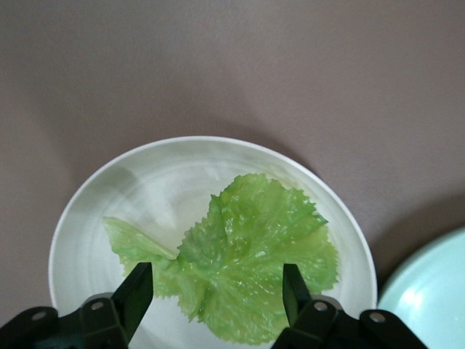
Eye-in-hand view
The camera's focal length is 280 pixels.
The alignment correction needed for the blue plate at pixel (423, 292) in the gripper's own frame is 14 centimetres to the right and 2 centimetres down.
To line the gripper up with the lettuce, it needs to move 3 centimetres to the right.
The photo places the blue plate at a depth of 20 centimetres.
